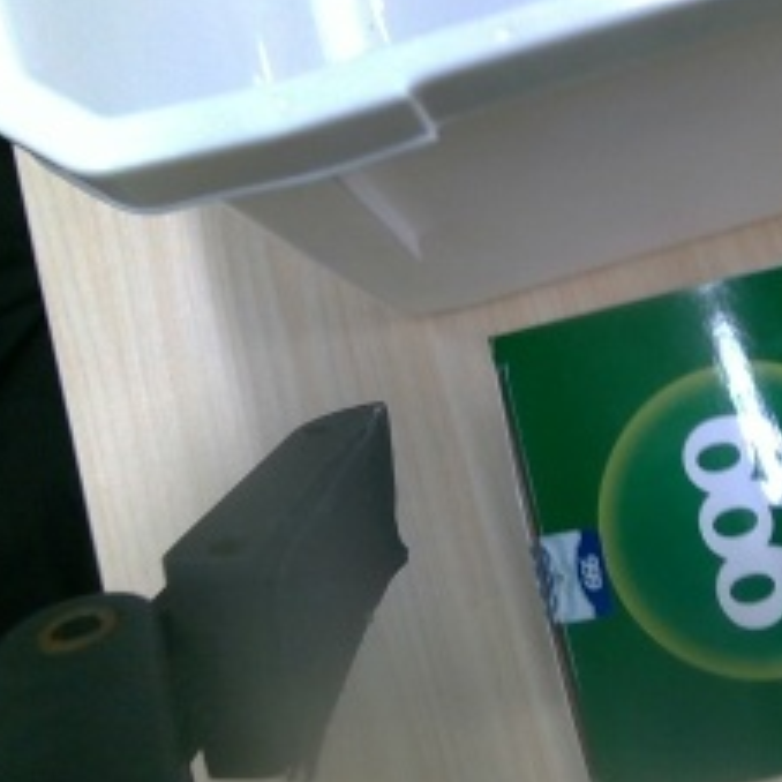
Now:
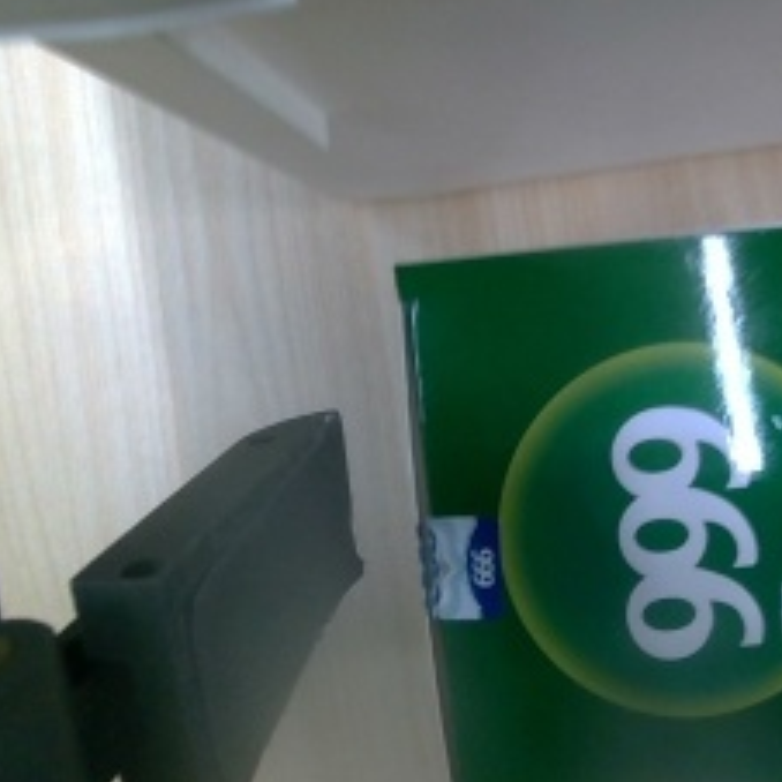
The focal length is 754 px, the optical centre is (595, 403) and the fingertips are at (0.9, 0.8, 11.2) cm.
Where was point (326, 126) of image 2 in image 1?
[419, 246]
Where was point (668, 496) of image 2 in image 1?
[735, 489]
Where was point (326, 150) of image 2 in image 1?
[421, 263]
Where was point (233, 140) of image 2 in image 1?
[339, 268]
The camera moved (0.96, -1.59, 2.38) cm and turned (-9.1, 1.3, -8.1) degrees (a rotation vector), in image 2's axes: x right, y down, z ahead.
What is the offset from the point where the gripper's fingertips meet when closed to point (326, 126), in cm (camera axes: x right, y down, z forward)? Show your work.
Same point in image 1: (419, 246)
Lens distortion: small
With the camera's turn undone = (419, 246) rotated by (9.1, -1.3, 8.1) degrees = (426, 88)
Disparity in x = 426 - 326 = 100 px
Pixels from centre = 426 - 595 = -169 px
Depth = (focal length × move right - pixels from centre × move ahead) / disparity = (754 × 0.96 - (-169) × 2.38) / 100 = (723.84 - (-402.22)) / 100 = 1126.06 / 100 = 11.3 cm
Right of the camera = (x - centre x) × depth / focal length = (326 - 595) × 11.3 / 754 = -4.0 cm
Down from the camera = (y - centre y) × depth / focal length = (126 - 403) × 11.3 / 754 = -4.2 cm
Offset = (right, down, depth) - fingertips = (-4.0, -4.2, 11.3) - (0.9, 0.8, 11.2) = (-4.9, -5.0, 0.1) cm
Between the fingers? no
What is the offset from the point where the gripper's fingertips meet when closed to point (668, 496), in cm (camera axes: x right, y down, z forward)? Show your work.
Same point in image 1: (735, 489)
Lens distortion: small
With the camera's turn undone = (735, 489) rotated by (9.1, -1.3, 8.1) degrees = (711, 387)
Disparity in y = 387 - 496 = -109 px
Pixels from centre = 387 - 403 = -16 px
Depth = (focal length × move down - pixels from centre × move ahead) / disparity = (754 × (-1.59) - (-16) × 2.38) / (-109) = (-1198.86 - (-38.08)) / (-109) = -1160.78 / (-109) = 10.6 cm
Right of the camera = (x - centre x) × depth / focal length = (668 - 595) × 10.6 / 754 = 1.0 cm
Down from the camera = (y - centre y) × depth / focal length = (496 - 403) × 10.6 / 754 = 1.3 cm
Offset = (right, down, depth) - fingertips = (1.0, 1.3, 10.6) - (0.9, 0.8, 11.2) = (0.1, 0.5, -0.6) cm
Between the fingers? yes
